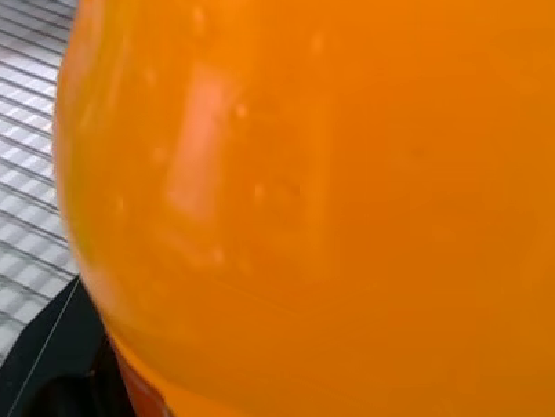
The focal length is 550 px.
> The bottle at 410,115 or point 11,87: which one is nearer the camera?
The bottle at 410,115
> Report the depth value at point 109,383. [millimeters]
68 mm
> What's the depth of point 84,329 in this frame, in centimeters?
7.0 cm
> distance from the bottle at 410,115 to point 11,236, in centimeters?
22.1 cm
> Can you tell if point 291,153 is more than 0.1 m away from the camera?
No
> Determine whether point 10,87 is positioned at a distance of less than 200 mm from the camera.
No
